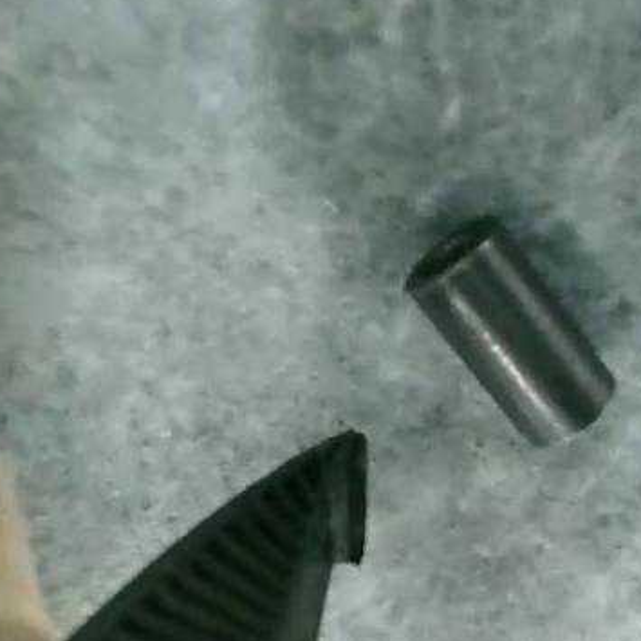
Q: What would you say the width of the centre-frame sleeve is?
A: roughly 0.019 metres
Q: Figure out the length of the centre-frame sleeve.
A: roughly 0.039 metres
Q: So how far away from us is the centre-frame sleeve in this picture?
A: roughly 0.133 metres
